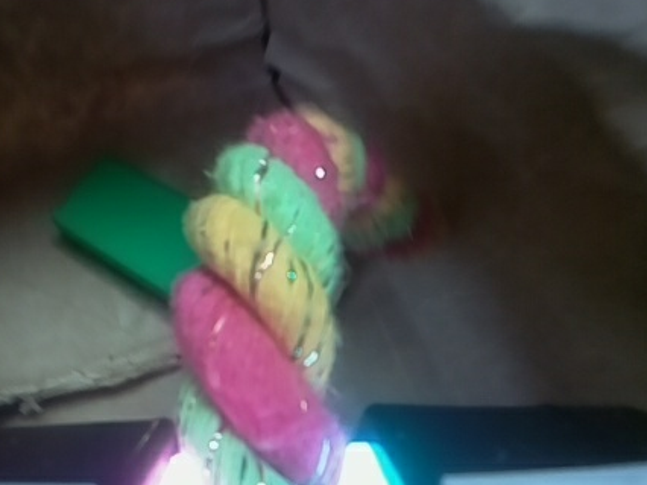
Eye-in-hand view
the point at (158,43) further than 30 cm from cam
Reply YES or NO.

NO

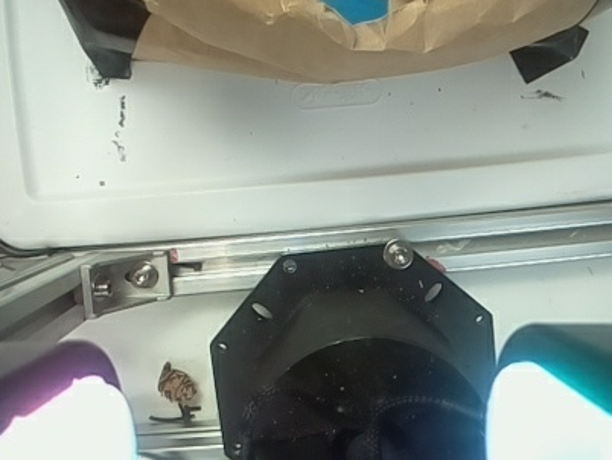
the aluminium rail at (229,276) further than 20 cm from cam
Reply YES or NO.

YES

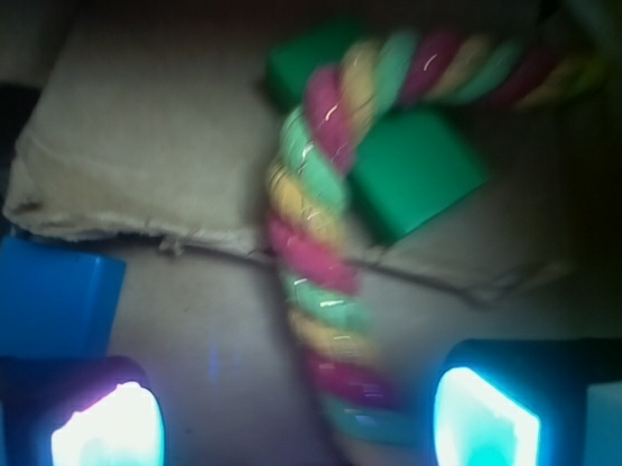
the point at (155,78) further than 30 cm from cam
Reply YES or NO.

NO

